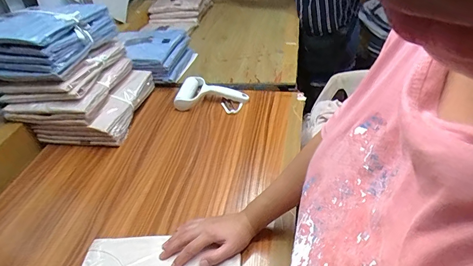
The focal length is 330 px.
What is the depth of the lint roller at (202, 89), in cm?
89.4
